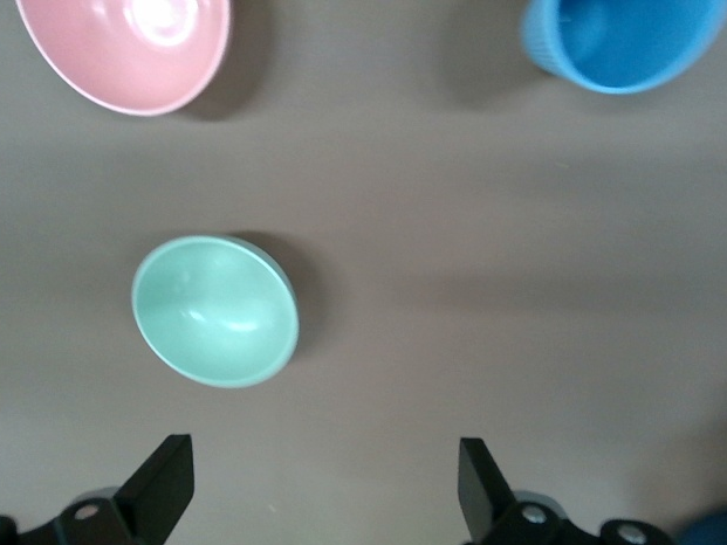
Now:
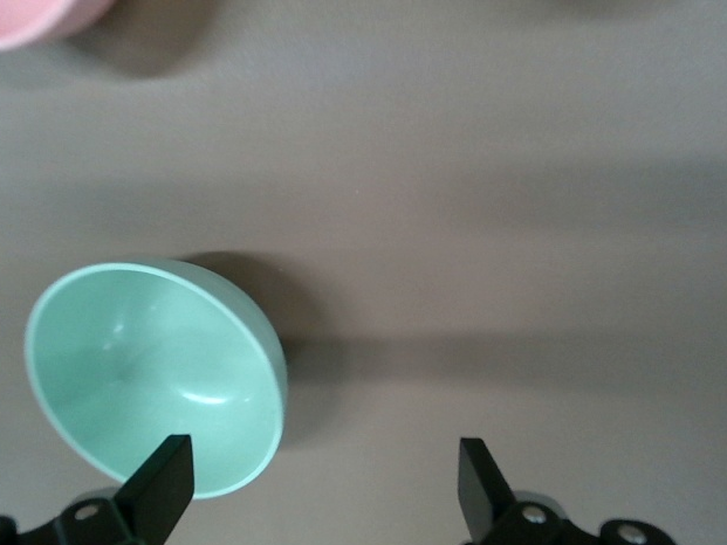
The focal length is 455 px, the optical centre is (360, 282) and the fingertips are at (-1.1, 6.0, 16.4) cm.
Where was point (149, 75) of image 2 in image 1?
[214, 119]
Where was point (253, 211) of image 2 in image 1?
[278, 206]
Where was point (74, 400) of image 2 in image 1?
[153, 315]
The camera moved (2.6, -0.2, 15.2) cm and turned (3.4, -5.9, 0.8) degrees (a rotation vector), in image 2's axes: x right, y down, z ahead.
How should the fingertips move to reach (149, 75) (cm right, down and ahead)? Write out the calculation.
Match in image 1: (214, 119)
Lens distortion: small
Without the rotation = (214, 119) rotated by (-3.4, 5.9, -0.8) degrees = (264, 154)
Disparity in x = 264 - 149 = 115 px
Pixels from centre = 264 - 360 = -96 px
Depth = (focal length * move right - pixels from centre * move ahead) / disparity = (455 * 2.6 - (-96) * 15.2) / 115 = (1183 - (-1459.2)) / 115 = 2642.2 / 115 = 23.0 cm
Right of the camera: about -10.8 cm
Down from the camera: about -10.6 cm
From the fingertips = (right, down, depth) - fingertips = (-10.8, -10.6, 23.0) - (-1.1, 6.0, 16.4) = (-9.7, -16.6, 6.6) cm
Would closing now pinch that exact spot? no
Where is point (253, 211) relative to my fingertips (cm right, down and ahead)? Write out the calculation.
Match in image 1: (278, 206)
Lens distortion: small
Without the rotation = (278, 206) rotated by (-3.4, 5.9, -0.8) degrees = (325, 235)
Disparity in x = 325 - 253 = 72 px
Pixels from centre = 325 - 360 = -35 px
Depth = (focal length * move right - pixels from centre * move ahead) / disparity = (455 * 2.6 - (-35) * 15.2) / 72 = (1183 - (-532)) / 72 = 1715 / 72 = 23.8 cm
Right of the camera = (x - centre x) * depth / focal length = (253 - 360) * 23.8 / 455 = -5.6 cm
Down from the camera = (y - centre y) * depth / focal length = (211 - 282) * 23.8 / 455 = -3.7 cm
From the fingertips = (right, down, depth) - fingertips = (-5.6, -3.7, 23.8) - (-1.1, 6.0, 16.4) = (-4.5, -9.7, 7.4) cm
Would closing now pinch that exact spot? no
